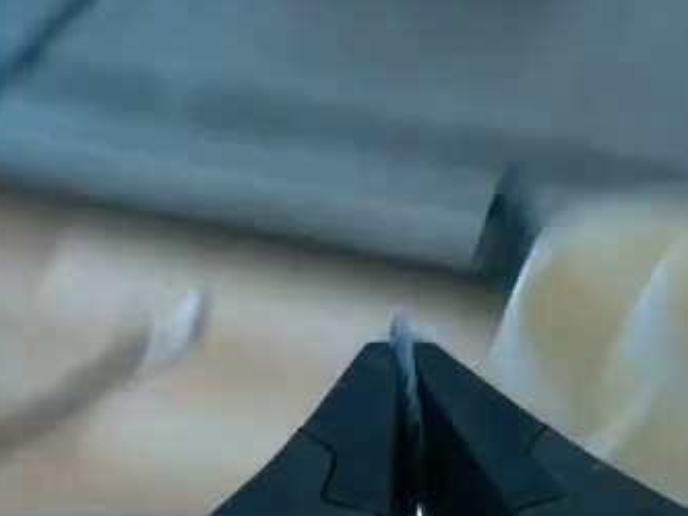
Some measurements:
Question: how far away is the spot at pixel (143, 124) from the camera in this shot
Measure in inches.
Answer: 70.2 inches

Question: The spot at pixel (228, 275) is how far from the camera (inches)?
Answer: 14.9 inches

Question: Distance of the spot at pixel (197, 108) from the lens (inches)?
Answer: 72.0 inches

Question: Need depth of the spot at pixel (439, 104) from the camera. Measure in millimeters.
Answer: 1852 millimeters

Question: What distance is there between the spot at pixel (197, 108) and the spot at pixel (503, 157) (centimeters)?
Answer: 82.5 centimeters

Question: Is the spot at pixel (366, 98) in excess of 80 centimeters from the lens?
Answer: Yes

